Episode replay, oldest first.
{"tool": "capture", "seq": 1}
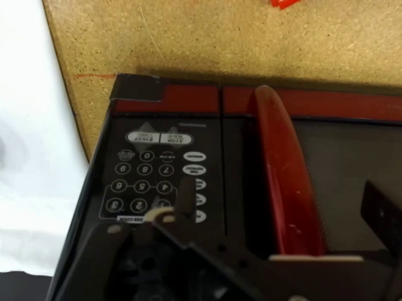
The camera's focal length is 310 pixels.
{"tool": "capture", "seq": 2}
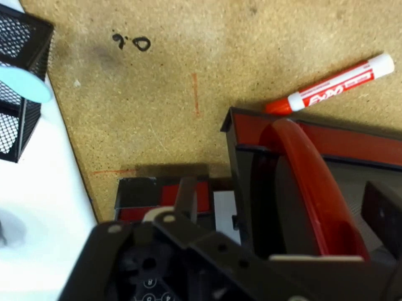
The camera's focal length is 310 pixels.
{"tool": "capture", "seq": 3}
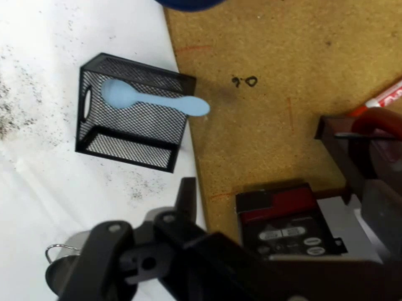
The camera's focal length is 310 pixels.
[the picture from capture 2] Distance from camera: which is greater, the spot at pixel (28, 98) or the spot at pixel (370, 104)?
The spot at pixel (370, 104).
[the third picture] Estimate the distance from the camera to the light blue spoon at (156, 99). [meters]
0.330 m.
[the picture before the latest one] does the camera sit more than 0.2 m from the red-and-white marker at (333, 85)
Yes.
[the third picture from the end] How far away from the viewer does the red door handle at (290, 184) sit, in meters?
0.175 m.
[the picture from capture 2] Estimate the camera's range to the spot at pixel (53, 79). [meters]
0.284 m.
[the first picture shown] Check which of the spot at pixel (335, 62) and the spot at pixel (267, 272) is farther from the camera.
The spot at pixel (335, 62).
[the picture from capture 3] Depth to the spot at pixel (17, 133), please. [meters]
0.411 m.
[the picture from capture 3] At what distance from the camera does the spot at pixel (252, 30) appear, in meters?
0.333 m.
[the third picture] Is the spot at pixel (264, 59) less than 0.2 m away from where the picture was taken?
No.
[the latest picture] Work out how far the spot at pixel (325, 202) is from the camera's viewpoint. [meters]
0.388 m.
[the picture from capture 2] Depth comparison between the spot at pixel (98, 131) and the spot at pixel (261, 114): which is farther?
The spot at pixel (98, 131).
